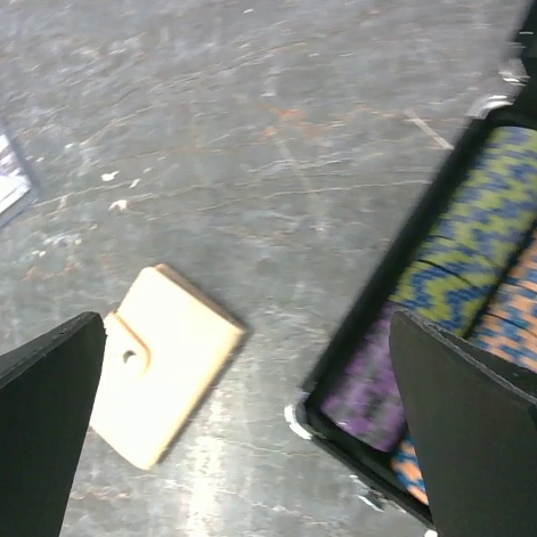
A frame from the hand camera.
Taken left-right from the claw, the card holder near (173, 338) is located 4.6 centimetres left.
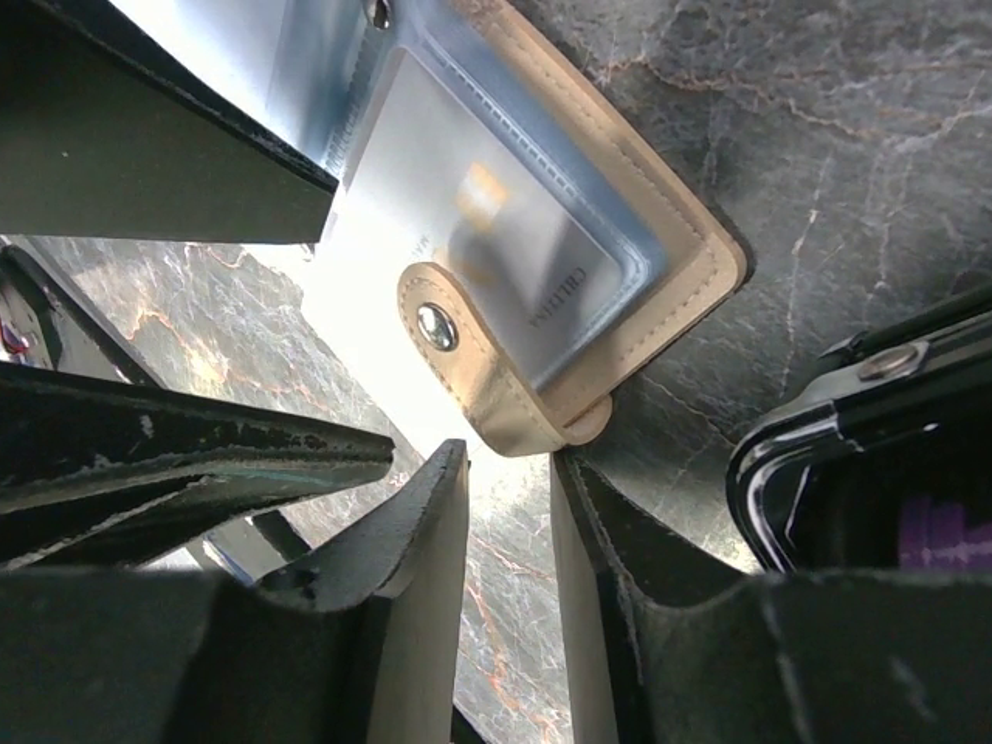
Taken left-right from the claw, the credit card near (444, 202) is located 1.2 centimetres left.
